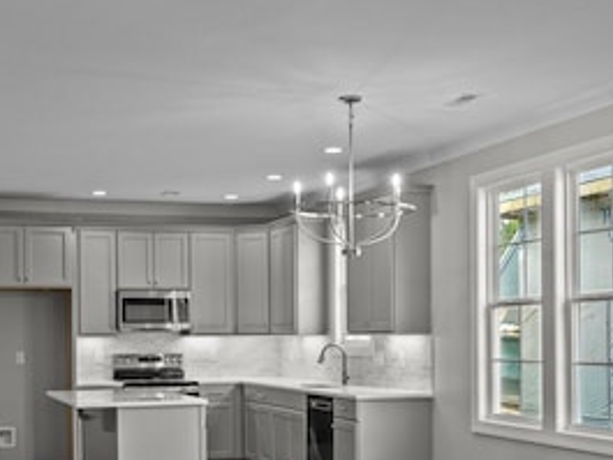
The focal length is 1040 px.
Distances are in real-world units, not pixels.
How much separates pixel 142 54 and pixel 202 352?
5807 millimetres

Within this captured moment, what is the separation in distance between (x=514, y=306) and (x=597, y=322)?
783mm

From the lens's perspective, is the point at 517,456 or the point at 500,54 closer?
the point at 500,54

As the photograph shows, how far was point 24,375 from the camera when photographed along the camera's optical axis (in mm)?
9781

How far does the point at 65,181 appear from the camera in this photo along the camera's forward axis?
8543 mm

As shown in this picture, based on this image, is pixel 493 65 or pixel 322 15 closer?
pixel 322 15

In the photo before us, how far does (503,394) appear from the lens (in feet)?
22.2

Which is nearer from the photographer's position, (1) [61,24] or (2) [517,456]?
(1) [61,24]

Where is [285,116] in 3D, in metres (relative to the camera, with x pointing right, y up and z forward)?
(-0.13, 0.66, 6.24)

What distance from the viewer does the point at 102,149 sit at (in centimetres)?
716

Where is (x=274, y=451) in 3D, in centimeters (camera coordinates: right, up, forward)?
(-28, -194, 900)

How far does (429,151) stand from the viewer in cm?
751

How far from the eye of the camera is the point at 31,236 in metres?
9.43

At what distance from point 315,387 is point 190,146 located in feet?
7.74

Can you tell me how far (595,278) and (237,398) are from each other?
4.72m

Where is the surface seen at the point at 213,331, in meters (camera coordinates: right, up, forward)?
(-0.90, -0.99, 10.05)

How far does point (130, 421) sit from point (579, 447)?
109 inches

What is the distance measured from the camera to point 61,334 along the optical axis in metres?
9.94

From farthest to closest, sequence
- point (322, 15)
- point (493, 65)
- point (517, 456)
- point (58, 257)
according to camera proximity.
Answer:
point (58, 257) > point (517, 456) > point (493, 65) > point (322, 15)

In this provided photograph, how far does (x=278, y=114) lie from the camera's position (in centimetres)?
617

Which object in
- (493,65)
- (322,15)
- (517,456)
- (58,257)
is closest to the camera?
(322,15)

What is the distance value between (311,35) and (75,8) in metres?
1.05

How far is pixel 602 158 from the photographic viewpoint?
586 centimetres
